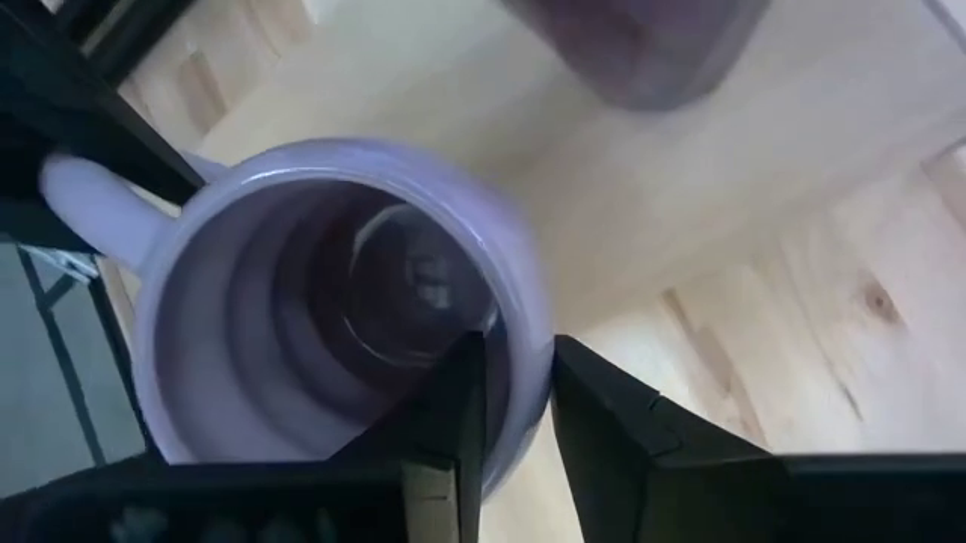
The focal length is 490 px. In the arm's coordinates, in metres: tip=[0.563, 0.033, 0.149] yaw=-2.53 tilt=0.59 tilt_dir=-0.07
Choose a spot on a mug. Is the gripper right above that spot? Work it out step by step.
Mug: pixel (340, 255)
Where the gripper would land: (620, 316)
Offset right in the image ≈ -0.057 m
Offset up in the image ≈ 0.023 m
Image right, in the arm's axes = (cos(yaw), sin(yaw)) = (cos(-2.53), sin(-2.53)) = (-0.819, -0.574)
Image up, in the arm's axes = (-sin(yaw), cos(yaw)) = (0.574, -0.819)
Move = offset right · image right + offset up · image up = -0.057 · (-0.819, -0.574) + 0.023 · (0.574, -0.819) = (0.060, 0.014) m
Target = tip + move = (0.563, 0.033) + (0.060, 0.014) = (0.623, 0.047) m
Distance to move = √(0.060² + 0.014²) = 0.062 m
Lined up (within 0.02 m)? 0.062 ≥ 0.02, so no
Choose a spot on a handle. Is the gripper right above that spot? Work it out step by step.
Handle: pixel (118, 223)
Where the gripper would land: (620, 316)
Offset right in the image ≈ -0.070 m
Offset up in the image ≈ 0.029 m
Image right, in the arm's axes = (cos(yaw), sin(yaw)) = (cos(-2.53), sin(-2.53)) = (-0.819, -0.574)
Image up, in the arm's axes = (-sin(yaw), cos(yaw)) = (0.574, -0.819)
Move = offset right · image right + offset up · image up = -0.070 · (-0.819, -0.574) + 0.029 · (0.574, -0.819) = (0.074, 0.016) m
Target = tip + move = (0.563, 0.033) + (0.074, 0.016) = (0.637, 0.049) m
Distance to move = √(0.074² + 0.016²) = 0.076 m
Lined up (within 0.02 m)? 0.076 ≥ 0.02, so no
